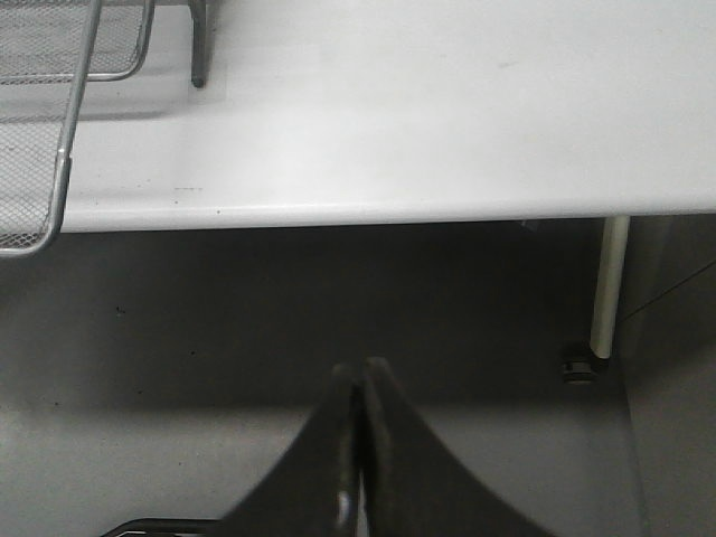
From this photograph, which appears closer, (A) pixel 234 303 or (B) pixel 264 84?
(B) pixel 264 84

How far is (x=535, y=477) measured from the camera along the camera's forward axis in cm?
105.4

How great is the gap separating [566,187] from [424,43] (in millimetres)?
174

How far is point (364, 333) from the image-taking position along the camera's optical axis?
1.168 m

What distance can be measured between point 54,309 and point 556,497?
1105 millimetres

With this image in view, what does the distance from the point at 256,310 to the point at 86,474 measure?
0.447 meters

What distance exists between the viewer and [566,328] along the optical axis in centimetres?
116.5

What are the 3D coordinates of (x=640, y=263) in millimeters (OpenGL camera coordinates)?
(519, -13, -1029)

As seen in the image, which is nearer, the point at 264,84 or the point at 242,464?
the point at 264,84

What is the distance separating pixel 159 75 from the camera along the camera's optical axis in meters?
0.466

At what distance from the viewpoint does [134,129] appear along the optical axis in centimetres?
44.7

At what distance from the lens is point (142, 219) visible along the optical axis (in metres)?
0.420

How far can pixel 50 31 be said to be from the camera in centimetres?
45.6

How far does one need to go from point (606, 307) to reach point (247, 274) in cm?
74.6

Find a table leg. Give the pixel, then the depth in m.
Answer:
(606, 285), 1.031 m

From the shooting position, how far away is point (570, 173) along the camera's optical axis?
0.412 metres

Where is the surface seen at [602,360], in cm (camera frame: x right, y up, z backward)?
(49.6, -21.5, -113.9)
